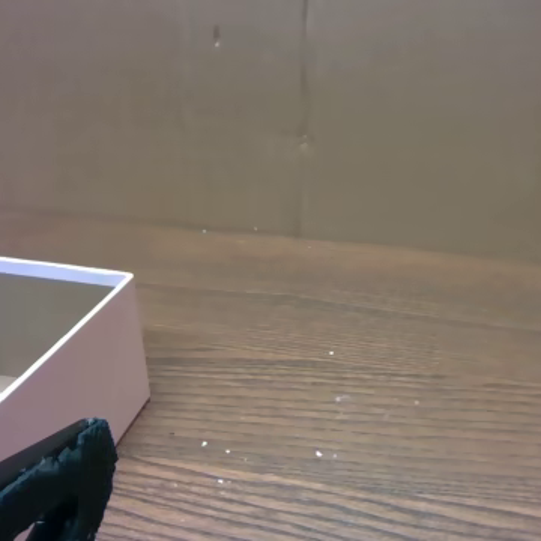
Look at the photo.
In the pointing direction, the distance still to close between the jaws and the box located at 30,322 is 8.5 in.
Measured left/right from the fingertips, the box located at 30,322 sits 8.5 in to the left.
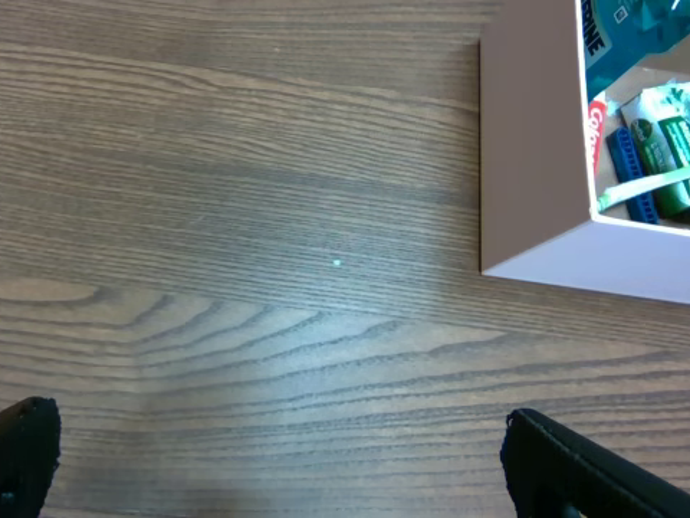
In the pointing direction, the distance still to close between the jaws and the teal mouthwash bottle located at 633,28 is 7.0 in.
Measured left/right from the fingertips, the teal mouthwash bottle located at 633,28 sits 6.7 in to the right.
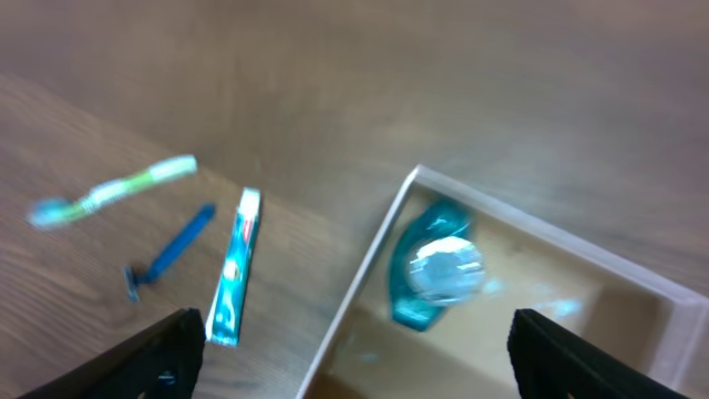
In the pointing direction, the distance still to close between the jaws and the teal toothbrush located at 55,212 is 10.6 in.
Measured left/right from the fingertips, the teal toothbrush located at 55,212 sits 12.7 in to the left.
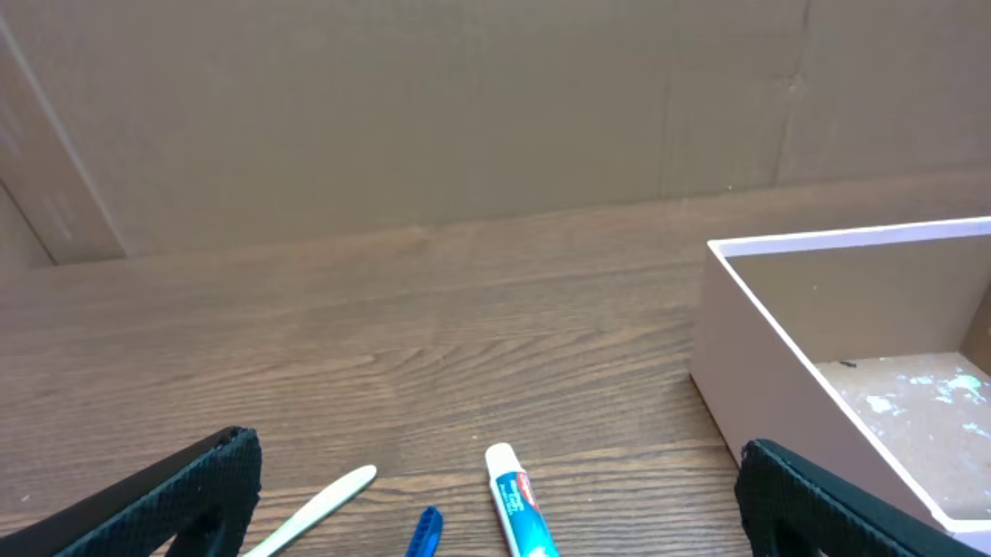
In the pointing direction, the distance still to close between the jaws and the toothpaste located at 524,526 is 3.6 in.
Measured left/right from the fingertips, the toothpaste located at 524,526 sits 0.5 in to the right.
